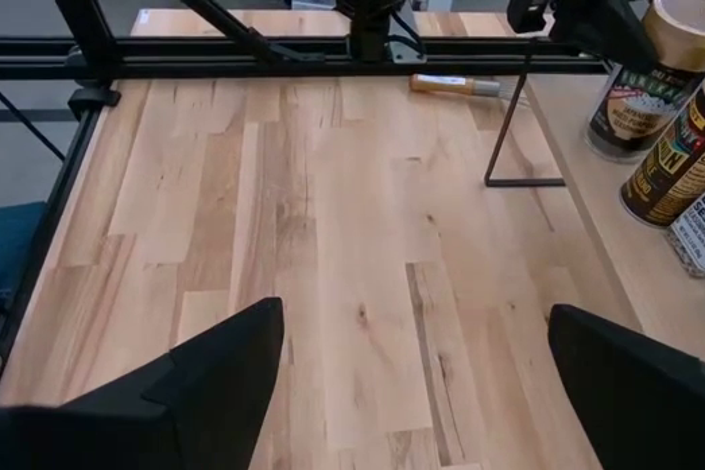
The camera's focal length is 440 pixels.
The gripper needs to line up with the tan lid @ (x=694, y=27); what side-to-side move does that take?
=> 20.3 centimetres to the right
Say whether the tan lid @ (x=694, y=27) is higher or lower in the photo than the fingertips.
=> higher
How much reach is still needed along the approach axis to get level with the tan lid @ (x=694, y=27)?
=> about 23.0 centimetres
